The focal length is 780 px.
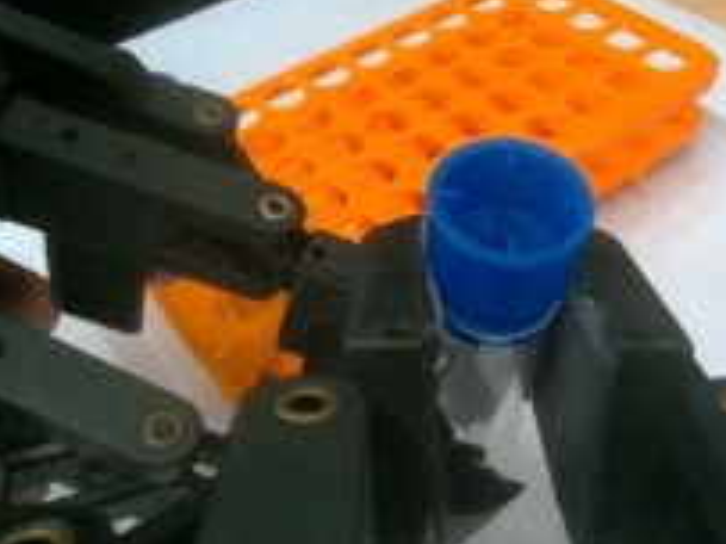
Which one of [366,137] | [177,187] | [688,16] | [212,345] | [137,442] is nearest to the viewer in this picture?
[137,442]

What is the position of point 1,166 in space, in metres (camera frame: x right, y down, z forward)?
(-0.058, -0.017, 0.127)

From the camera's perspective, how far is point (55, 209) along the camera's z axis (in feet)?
0.435

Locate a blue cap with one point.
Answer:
(509, 241)

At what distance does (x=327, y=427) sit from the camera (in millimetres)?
65

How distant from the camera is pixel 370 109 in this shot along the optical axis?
0.317 meters

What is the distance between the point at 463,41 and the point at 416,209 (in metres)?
0.101

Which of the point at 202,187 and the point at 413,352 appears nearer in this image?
the point at 413,352

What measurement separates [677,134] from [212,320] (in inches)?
8.32

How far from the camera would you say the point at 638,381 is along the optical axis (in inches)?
2.85

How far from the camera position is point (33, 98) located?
14.0 cm

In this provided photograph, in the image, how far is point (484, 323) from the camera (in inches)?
3.24

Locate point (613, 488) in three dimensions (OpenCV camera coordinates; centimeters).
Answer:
(2.5, 2.2, 7.8)

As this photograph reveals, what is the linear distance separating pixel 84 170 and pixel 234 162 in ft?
0.096

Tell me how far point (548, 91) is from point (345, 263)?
207 millimetres

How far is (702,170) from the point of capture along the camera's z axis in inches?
13.23

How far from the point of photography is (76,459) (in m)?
0.102

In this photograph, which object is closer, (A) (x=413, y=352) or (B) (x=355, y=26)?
(A) (x=413, y=352)
